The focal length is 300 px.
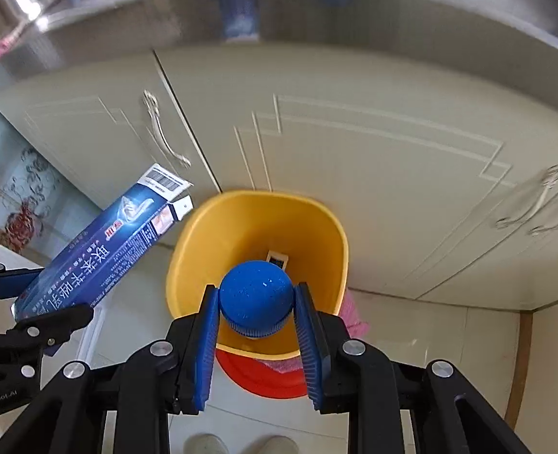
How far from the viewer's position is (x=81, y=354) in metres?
0.76

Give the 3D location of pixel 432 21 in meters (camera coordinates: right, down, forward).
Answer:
(0.091, -0.116, 0.123)

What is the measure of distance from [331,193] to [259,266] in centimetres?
25.5

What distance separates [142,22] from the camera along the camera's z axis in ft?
0.54

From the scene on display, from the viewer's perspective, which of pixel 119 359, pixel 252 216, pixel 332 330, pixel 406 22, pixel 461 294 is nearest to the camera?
pixel 332 330

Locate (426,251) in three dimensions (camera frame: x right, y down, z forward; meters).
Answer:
(0.240, 0.042, 0.441)

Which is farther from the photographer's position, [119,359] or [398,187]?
[119,359]

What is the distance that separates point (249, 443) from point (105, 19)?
0.90 meters

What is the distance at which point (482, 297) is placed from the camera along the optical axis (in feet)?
2.00

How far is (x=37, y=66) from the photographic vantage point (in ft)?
0.68

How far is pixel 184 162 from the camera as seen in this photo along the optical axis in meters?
0.38

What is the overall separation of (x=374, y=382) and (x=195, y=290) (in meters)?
0.38

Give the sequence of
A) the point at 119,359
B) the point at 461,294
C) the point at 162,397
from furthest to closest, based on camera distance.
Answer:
the point at 119,359, the point at 461,294, the point at 162,397

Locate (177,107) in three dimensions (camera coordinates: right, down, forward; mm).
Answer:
(-105, -124, 278)

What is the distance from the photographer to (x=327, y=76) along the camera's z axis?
20.2 cm

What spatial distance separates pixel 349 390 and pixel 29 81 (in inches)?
17.69

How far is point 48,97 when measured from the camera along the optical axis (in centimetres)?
28.3

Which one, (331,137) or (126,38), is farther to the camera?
(331,137)

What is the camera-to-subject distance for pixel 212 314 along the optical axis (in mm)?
96

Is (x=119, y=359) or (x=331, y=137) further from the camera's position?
(x=119, y=359)

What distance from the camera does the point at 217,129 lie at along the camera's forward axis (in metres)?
0.30

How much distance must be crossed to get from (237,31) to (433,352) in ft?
2.79

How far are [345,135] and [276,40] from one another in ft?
0.38
